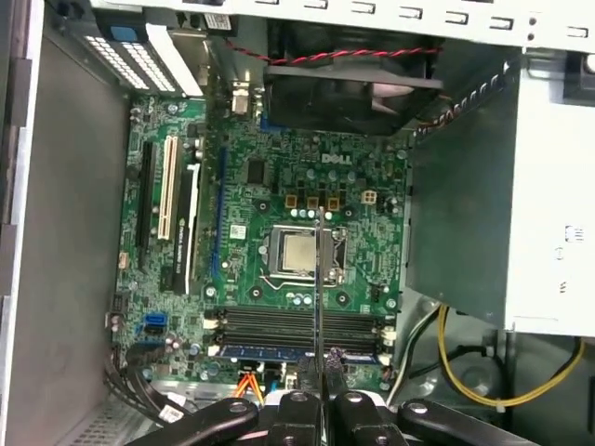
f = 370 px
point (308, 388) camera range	0.133 m
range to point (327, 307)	0.323 m
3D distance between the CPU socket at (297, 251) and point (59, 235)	0.175 m
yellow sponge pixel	no yellow sponge in this image
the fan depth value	0.194 m
